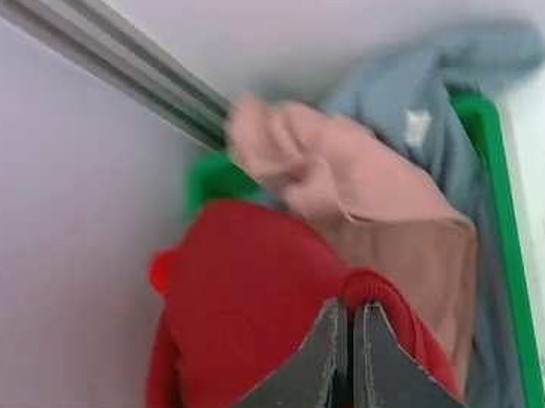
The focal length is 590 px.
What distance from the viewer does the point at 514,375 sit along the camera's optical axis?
360 millimetres

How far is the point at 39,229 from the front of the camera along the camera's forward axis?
342 millimetres

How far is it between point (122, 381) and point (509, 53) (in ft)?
1.12

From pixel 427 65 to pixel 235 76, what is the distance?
0.15 m

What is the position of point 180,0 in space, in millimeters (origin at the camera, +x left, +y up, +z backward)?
(55, 124, -376)

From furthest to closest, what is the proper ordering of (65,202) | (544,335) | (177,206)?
(177,206) > (544,335) > (65,202)

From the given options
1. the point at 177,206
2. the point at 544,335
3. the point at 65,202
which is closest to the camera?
the point at 65,202

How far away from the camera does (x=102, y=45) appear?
1.275 feet

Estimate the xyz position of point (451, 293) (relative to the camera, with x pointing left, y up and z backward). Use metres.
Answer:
(-0.123, -0.062, -0.389)

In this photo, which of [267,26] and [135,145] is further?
[135,145]

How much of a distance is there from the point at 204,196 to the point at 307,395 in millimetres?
403

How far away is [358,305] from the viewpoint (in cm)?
13.3

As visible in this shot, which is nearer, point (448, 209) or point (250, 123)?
point (448, 209)

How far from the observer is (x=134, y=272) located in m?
0.41

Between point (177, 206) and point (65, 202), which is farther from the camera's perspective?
point (177, 206)

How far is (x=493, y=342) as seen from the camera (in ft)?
1.25

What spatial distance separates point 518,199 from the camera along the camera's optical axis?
42.5 centimetres

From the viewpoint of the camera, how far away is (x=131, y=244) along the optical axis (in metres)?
0.41

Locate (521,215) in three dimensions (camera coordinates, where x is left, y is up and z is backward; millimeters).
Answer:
(-187, -9, -421)

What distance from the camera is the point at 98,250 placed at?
0.38 m

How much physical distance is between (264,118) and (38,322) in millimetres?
200

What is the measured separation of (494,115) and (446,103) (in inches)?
1.37

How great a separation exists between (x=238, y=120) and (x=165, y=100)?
2.37 inches
